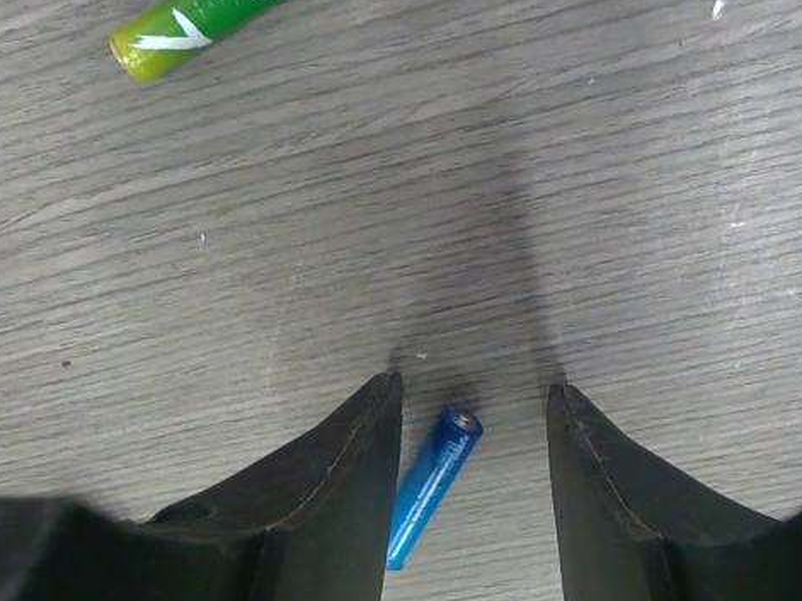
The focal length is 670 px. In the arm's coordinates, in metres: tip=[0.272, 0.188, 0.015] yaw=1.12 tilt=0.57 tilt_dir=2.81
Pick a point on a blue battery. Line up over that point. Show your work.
Blue battery: at (457, 429)
Going straight down, the gripper lands at: (472, 395)
Offset right in the image ~ -0.002 m
Offset up in the image ~ -0.007 m
Image right, in the arm's axes = (cos(yaw), sin(yaw)) = (cos(1.12), sin(1.12)) = (0.436, 0.900)
Image up, in the arm's axes = (-sin(yaw), cos(yaw)) = (-0.900, 0.436)
Move = offset right * image right + offset up * image up = -0.002 * (0.436, 0.900) + (-0.007) * (-0.900, 0.436) = (0.005, -0.005) m
Goal = tip + move = (0.272, 0.188) + (0.005, -0.005) = (0.277, 0.183) m
Distance to move = sqrt(0.005**2 + (-0.005)**2) = 0.007 m
Lined up before moving (within 0.02 m)? 0.007 < 0.02, so yes
